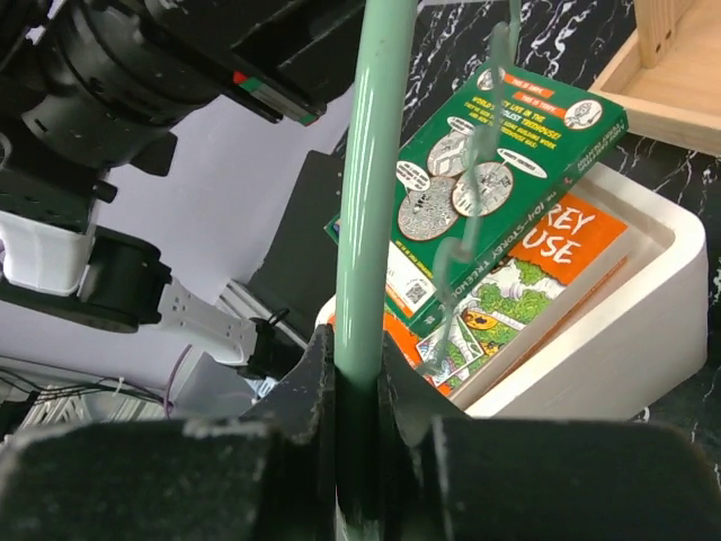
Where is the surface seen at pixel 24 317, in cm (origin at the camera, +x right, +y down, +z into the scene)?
(-61.2, 7.5, 78.3)

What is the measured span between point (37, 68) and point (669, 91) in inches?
26.90

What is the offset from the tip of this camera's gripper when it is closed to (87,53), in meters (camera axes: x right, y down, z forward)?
(-0.097, -0.098, 0.006)

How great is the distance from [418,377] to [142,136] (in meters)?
0.168

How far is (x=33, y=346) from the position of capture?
0.811 meters

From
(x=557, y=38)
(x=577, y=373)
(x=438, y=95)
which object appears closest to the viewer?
(x=577, y=373)

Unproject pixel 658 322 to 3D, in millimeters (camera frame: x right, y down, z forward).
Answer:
(195, 32, 291)

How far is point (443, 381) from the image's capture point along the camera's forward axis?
28.6 centimetres

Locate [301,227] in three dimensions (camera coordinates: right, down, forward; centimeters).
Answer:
(-12.1, -9.1, 83.9)

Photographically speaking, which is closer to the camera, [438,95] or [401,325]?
[401,325]

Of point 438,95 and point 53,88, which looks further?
point 438,95

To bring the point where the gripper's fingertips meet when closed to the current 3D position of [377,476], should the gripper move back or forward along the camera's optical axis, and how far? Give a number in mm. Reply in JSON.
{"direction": "back", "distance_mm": 46}

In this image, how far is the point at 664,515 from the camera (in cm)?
2.9

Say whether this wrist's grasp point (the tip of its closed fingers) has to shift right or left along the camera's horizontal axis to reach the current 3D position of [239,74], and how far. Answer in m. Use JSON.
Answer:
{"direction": "left", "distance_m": 0.036}

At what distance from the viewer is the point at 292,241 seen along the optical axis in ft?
2.783

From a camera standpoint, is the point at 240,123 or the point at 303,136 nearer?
the point at 240,123

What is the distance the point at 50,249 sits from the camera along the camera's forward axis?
1.074 ft

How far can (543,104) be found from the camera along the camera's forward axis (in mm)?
307

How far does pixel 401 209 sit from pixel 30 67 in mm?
238

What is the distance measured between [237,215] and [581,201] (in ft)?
2.505

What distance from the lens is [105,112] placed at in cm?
17.2

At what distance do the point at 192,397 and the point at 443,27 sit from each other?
3.065 feet

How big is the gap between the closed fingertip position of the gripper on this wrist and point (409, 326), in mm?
154

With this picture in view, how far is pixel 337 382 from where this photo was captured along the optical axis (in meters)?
0.100

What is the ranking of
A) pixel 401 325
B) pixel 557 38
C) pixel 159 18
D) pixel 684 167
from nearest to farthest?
pixel 159 18
pixel 401 325
pixel 684 167
pixel 557 38

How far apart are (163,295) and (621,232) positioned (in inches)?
17.60

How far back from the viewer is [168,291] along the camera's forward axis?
50.1cm
